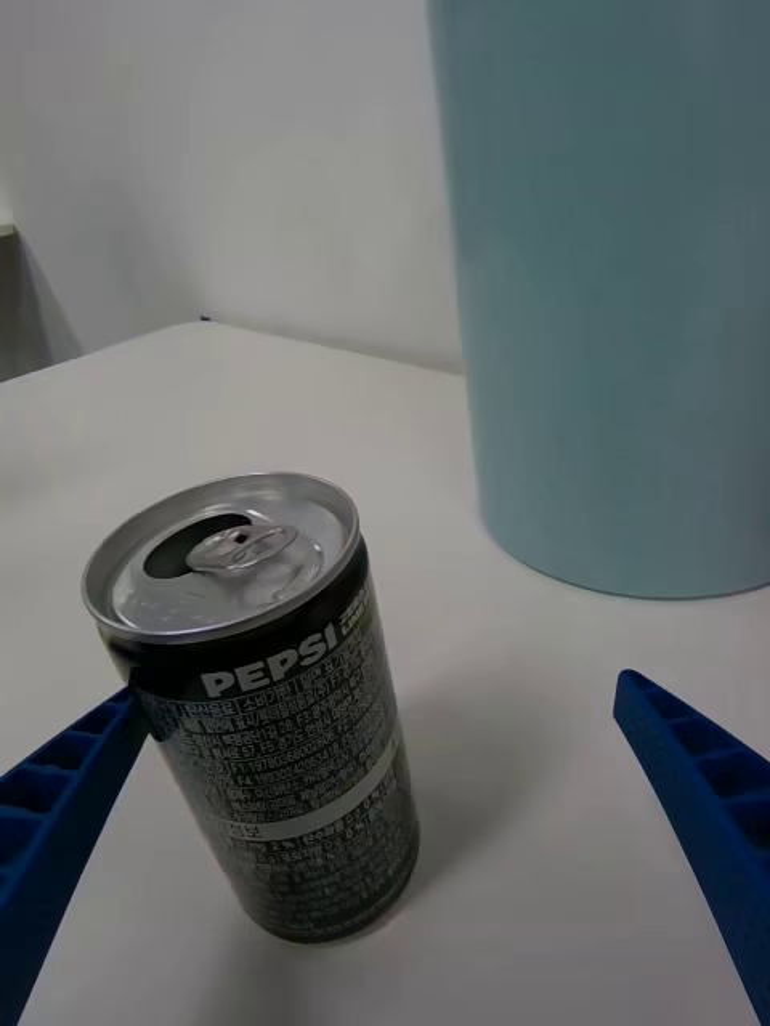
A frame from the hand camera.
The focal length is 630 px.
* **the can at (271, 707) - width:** 4.8 cm.
